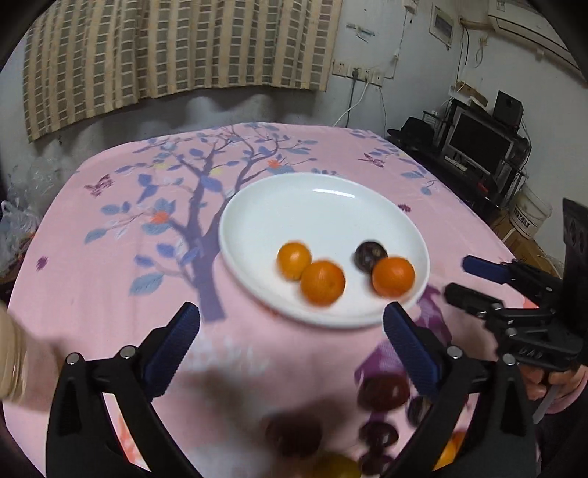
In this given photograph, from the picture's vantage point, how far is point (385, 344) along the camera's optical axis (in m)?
0.193

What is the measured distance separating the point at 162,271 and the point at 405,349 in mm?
238

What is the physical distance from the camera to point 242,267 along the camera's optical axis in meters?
0.217

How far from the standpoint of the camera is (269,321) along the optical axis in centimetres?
19.9

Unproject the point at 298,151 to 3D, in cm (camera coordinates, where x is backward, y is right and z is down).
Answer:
(-48.1, 1.8, -20.3)

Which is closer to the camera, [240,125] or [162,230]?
[162,230]

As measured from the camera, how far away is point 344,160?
0.483m

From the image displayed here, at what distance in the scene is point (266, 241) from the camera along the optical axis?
0.269 m

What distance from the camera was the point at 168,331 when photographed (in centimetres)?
8.0

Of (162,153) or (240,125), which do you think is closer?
(162,153)

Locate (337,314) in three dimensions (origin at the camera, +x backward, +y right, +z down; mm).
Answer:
(-208, 45, 70)

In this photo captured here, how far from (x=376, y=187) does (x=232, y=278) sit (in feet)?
1.074

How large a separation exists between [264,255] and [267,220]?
0.058m

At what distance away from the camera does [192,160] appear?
39.0 cm

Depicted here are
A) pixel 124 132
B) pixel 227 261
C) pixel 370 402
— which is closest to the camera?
pixel 370 402

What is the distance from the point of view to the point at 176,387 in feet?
0.462

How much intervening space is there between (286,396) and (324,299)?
0.091m

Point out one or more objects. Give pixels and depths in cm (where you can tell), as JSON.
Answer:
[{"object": "monitor shelf", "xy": [478, 143]}, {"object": "pink cloth", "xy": [110, 279], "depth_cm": 19.5}, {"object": "white plate", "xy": [316, 206], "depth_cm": 32.7}]
